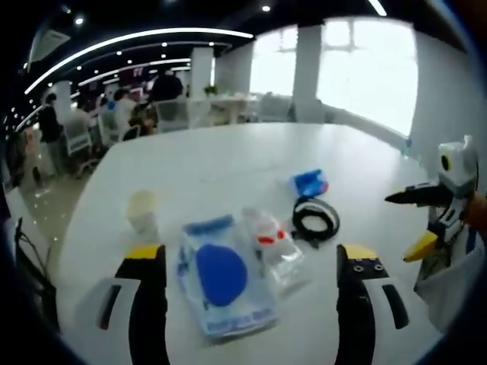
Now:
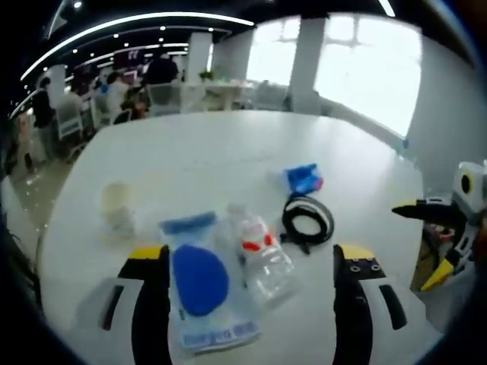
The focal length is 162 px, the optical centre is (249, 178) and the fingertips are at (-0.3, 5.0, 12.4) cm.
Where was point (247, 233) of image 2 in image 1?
[262, 228]
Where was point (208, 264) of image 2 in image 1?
[228, 260]
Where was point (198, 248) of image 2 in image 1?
[219, 246]
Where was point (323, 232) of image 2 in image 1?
[330, 228]
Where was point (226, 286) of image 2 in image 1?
[245, 278]
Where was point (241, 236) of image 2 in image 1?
[257, 233]
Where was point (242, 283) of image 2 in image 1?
[259, 274]
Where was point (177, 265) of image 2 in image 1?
[200, 262]
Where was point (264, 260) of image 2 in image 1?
[278, 252]
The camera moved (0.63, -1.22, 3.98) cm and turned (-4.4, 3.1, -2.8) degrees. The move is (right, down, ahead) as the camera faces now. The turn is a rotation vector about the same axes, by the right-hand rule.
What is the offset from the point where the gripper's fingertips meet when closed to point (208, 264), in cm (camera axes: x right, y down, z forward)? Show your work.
In image 1: (228, 260)
Lens distortion: too large to triangulate
Depth by eye ≈ 20.0 cm
Right of the camera ≈ -5.9 cm
Down from the camera ≈ 12.2 cm
From the fingertips = (right, down, depth) − fingertips = (-5.9, 12.2, 20.0) − (-0.3, 5.0, 12.4) = (-5.6, 7.2, 7.6) cm
Between the fingers? no
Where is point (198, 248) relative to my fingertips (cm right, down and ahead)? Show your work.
In image 1: (219, 246)
Lens distortion: too large to triangulate
Depth by eye ≈ 21.8 cm
Right of the camera ≈ -7.7 cm
Down from the camera ≈ 10.6 cm
From the fingertips = (right, down, depth) − fingertips = (-7.7, 10.6, 21.8) − (-0.3, 5.0, 12.4) = (-7.4, 5.6, 9.4) cm
Between the fingers? no
